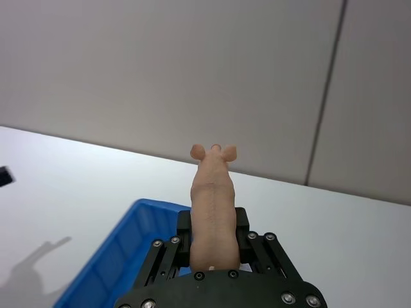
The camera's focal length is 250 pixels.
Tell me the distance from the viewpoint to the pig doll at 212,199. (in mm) Roughly 157 mm.
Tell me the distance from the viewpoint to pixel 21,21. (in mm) Roughly 544 mm.
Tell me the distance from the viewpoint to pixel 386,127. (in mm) Roughly 381 mm.
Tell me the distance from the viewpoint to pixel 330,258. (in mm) Roughly 367 mm.
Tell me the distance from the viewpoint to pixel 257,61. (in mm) Roughly 405 mm.
